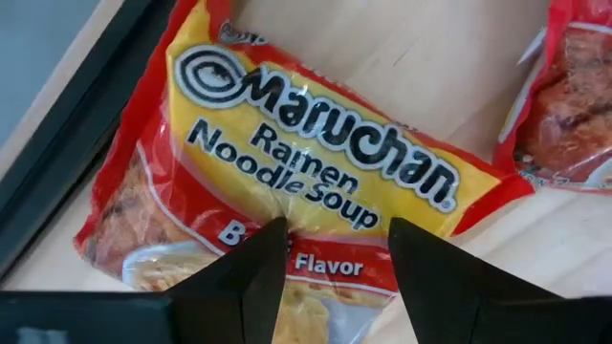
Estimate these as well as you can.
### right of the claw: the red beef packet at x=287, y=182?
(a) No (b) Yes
a

